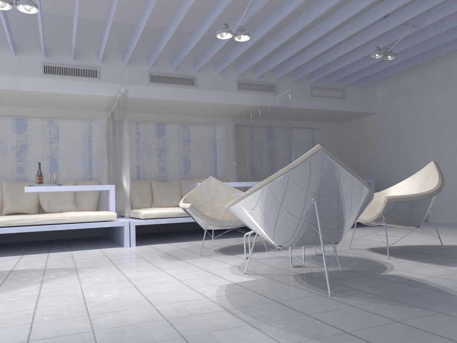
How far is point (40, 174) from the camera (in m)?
5.05
